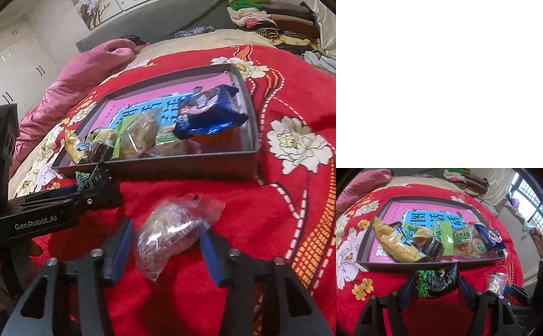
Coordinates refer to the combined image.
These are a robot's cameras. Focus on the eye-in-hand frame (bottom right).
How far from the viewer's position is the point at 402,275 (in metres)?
0.10

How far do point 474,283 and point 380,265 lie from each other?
0.16 m

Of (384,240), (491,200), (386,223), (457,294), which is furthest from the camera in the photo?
(491,200)

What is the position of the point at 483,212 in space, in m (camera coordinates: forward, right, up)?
(0.323, 0.238, 0.234)

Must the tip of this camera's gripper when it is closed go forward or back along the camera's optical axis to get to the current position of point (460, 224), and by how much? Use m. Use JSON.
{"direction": "forward", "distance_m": 0.073}

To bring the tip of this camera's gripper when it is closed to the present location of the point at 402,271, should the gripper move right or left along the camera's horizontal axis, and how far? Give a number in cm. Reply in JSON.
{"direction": "left", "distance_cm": 5.0}

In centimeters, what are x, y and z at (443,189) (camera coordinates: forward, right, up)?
(40.1, 4.2, 45.5)

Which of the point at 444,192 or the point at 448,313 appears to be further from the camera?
the point at 444,192

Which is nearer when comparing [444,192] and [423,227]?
[423,227]

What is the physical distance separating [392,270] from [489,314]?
195 mm

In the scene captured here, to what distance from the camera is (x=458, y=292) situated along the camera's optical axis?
119 mm

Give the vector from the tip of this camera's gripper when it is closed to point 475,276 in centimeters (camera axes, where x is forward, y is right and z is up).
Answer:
(0.5, 7.0, -0.3)

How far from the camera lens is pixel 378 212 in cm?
12.6

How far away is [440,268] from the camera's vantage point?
106 mm

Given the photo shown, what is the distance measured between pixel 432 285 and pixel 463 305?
0.07 m

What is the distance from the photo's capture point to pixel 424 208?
0.20m

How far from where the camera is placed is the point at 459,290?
0.398 ft

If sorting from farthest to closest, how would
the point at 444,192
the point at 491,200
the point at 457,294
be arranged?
the point at 491,200, the point at 444,192, the point at 457,294

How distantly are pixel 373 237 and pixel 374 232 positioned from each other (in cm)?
4.8

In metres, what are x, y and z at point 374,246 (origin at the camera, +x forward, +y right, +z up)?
(0.114, -0.120, 0.019)

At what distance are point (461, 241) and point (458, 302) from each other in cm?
10.1

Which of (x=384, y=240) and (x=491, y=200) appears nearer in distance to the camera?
(x=384, y=240)

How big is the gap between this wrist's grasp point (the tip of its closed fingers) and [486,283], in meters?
0.10

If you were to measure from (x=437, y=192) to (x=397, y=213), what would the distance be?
0.993 ft

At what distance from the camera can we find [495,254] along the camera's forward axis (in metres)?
0.16

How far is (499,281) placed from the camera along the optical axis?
0.11 m

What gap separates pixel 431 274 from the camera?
96 mm
